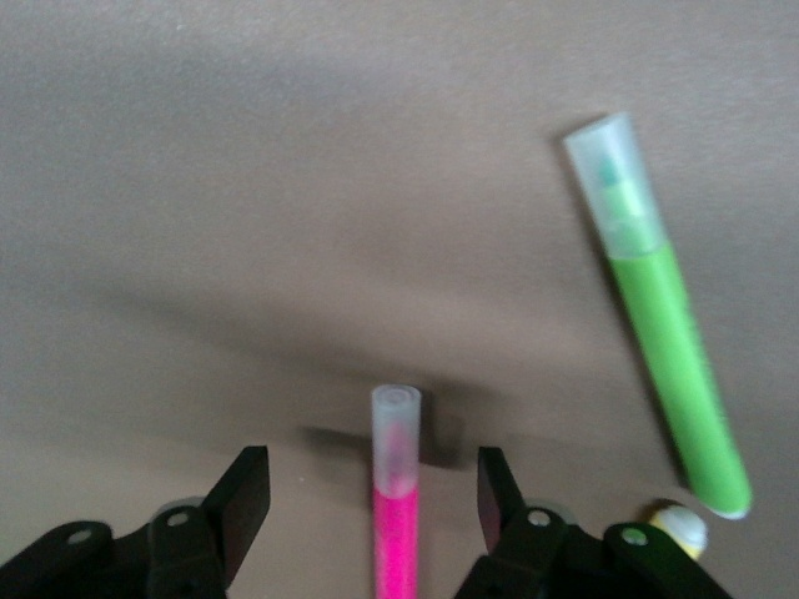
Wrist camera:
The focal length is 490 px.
**In the gripper's own coordinates, how far up or down is the pink marker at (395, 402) from its approach axis? (in centimetres) Answer in a sentence.**
It's 3.1 centimeters up.

**Sideways distance, fingertips to the pink marker? (in centimetres) Tell me briefly.**
About 0.8 centimeters to the right, I think.

